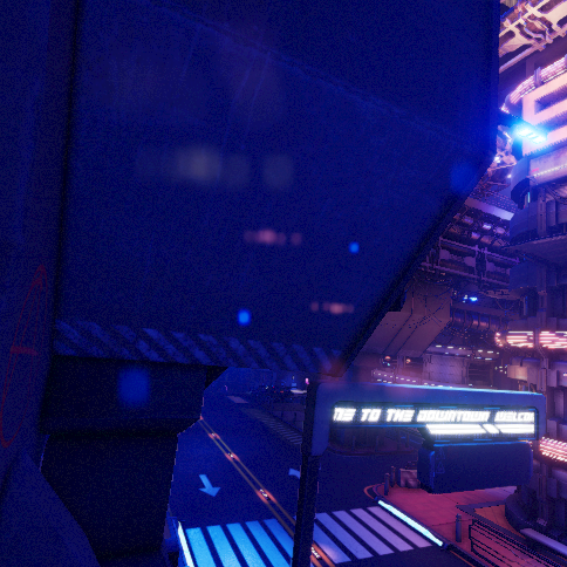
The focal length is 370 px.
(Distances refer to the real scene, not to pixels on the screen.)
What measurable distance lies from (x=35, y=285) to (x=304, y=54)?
360cm

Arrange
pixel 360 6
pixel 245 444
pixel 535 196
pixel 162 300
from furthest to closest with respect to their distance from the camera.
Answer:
pixel 245 444 > pixel 535 196 > pixel 162 300 > pixel 360 6

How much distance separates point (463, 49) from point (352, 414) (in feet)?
17.8

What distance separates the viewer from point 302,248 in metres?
5.46

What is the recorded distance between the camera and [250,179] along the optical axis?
4.63 m

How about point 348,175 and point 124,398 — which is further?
point 124,398

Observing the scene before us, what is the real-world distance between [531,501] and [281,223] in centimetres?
2077

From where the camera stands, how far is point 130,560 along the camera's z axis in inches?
252

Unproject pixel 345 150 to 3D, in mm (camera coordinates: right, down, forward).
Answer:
(777, -1666, 4611)

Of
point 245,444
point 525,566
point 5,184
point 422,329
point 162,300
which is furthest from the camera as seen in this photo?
point 422,329

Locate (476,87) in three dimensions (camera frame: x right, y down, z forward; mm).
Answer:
(2715, -2764, 5058)

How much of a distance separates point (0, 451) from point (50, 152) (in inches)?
110

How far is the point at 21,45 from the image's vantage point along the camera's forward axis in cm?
264

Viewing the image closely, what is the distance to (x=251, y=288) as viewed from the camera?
18.9ft

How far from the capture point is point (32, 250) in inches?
133

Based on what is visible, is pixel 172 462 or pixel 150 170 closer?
pixel 150 170

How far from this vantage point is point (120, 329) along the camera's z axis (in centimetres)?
576

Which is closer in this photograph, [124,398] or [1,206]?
[1,206]

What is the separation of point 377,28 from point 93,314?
5.29 m

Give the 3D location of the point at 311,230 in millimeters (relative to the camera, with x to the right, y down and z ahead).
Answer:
(402, -761, 5278)

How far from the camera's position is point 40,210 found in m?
3.40

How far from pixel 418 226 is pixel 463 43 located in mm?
2579

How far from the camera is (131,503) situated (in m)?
6.54
